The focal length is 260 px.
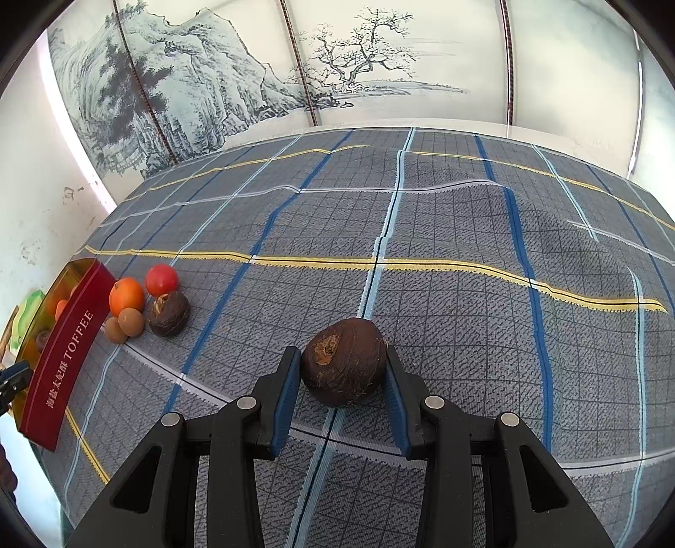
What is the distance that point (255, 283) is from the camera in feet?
0.602

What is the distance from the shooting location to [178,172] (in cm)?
50.9

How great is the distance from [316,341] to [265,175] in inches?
11.23

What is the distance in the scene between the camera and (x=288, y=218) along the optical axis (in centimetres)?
23.2

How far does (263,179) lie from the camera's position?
31.5 cm

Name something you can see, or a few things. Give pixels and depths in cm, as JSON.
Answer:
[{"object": "dark brown fruit", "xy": [343, 368], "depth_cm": 9.8}, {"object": "plaid cloth", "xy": [464, 321], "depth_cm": 13.1}]

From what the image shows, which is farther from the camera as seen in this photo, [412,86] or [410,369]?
[412,86]

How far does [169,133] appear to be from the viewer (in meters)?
0.594

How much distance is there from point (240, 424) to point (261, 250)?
0.541ft

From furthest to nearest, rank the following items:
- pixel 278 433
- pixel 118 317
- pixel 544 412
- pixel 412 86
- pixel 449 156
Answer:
pixel 412 86
pixel 449 156
pixel 118 317
pixel 544 412
pixel 278 433

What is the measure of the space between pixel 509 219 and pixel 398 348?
139 mm

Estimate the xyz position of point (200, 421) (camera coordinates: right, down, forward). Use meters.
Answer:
(-0.044, 0.044, 0.067)

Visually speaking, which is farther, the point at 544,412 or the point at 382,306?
the point at 382,306

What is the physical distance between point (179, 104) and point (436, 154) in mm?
739

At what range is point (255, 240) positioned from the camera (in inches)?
8.63

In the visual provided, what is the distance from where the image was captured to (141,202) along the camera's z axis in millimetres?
437

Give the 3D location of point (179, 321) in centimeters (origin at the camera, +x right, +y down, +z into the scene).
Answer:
(-11.4, 2.6, 16.1)

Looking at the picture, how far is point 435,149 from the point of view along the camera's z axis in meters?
0.292
